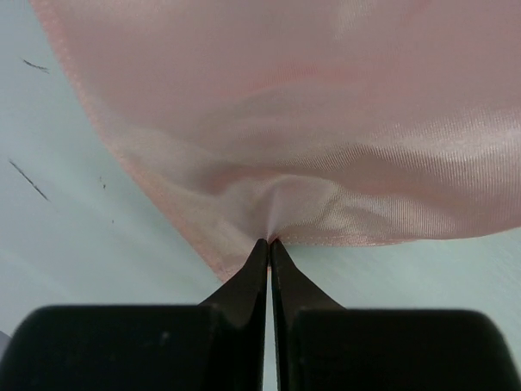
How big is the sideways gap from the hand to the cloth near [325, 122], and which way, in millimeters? It's 20mm to the right.
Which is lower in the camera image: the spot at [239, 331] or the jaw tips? The spot at [239, 331] is lower in the camera image.
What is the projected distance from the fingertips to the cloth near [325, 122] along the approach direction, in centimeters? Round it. Approx. 1cm.
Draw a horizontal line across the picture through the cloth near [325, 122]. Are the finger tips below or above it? In the picture, the finger tips are below the cloth near [325, 122].
